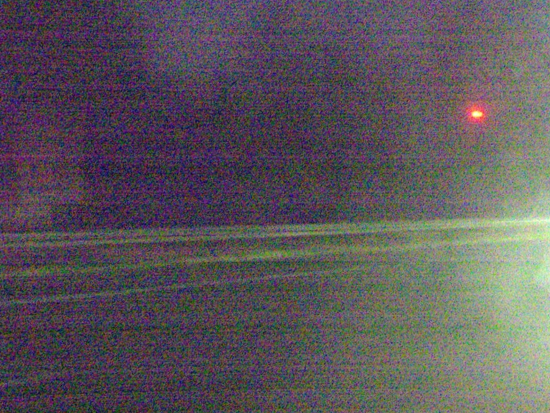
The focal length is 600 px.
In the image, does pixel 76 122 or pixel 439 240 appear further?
pixel 76 122

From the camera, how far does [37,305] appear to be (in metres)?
8.47

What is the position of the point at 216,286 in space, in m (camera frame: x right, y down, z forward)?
(-0.90, 1.24, 9.93)

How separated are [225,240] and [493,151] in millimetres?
21588

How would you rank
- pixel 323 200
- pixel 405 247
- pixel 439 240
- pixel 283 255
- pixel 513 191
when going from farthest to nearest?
pixel 513 191 → pixel 323 200 → pixel 439 240 → pixel 405 247 → pixel 283 255

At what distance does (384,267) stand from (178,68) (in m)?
15.1

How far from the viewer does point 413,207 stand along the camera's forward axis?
26.0m

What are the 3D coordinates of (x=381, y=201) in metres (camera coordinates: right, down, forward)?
(4.71, -0.20, 26.17)

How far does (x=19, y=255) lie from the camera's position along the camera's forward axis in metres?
15.0

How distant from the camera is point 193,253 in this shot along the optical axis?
14.5 m

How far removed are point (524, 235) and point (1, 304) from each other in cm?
1738

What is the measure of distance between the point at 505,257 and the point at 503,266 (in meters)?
1.79

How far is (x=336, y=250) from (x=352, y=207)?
24.8 feet

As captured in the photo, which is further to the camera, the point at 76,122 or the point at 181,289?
the point at 76,122

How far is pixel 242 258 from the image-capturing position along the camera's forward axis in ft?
46.4

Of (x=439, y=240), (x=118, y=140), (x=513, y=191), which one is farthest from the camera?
(x=513, y=191)

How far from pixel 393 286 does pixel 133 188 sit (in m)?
12.3

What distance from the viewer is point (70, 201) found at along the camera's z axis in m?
20.7

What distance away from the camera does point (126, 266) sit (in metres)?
12.8

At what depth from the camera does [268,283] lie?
10.1m

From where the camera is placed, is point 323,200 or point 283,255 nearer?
point 283,255

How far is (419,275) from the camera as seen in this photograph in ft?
35.5

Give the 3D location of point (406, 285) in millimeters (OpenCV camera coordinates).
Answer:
(2165, 1248, 9744)
